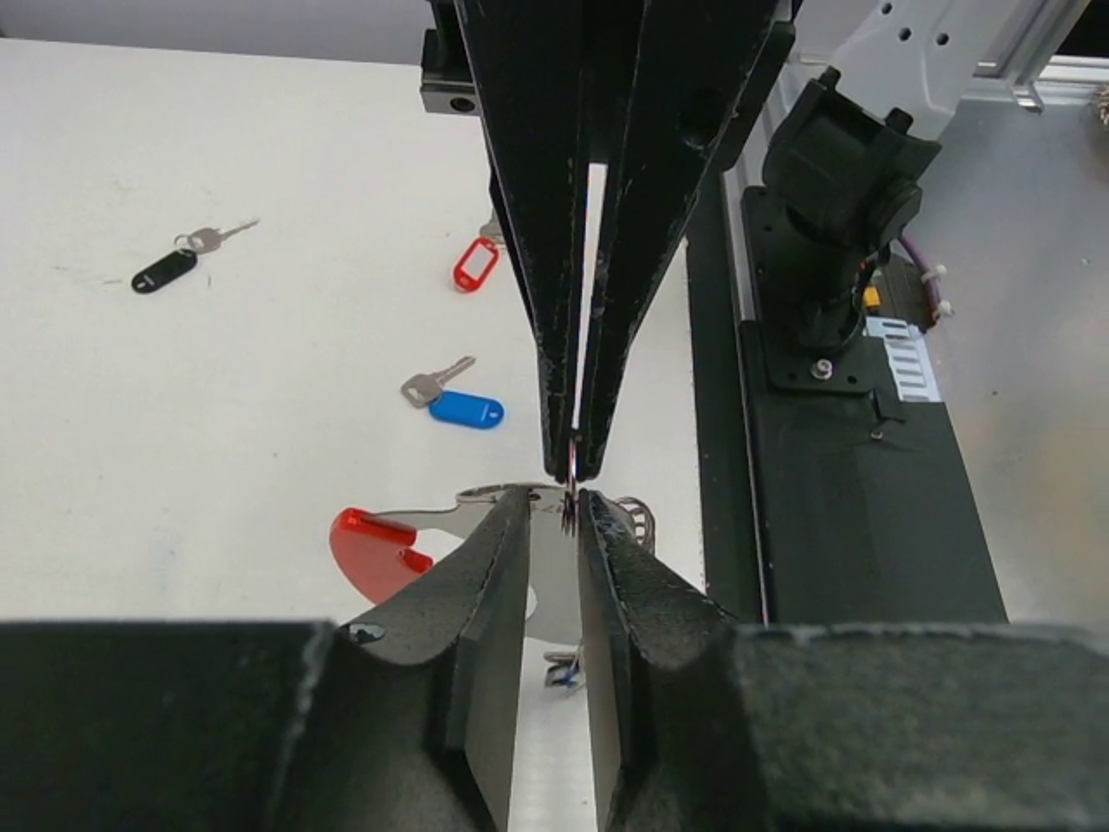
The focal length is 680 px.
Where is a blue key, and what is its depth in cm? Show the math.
Pixel: (460, 408)
Edge pixels: (433, 403), (503, 417)
Apparent span = sqrt((503 - 433)**2 + (417 - 403)**2) = 71 px
Physical span ~ 4.5 cm
Distance from the camera = focal length * physical span / apparent span = 680 * 4.5 / 71 = 43.1 cm
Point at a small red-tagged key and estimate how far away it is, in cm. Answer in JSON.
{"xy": [475, 264], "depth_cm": 49.5}
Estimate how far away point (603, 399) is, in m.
0.14
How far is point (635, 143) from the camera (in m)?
0.11
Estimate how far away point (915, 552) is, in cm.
38.9
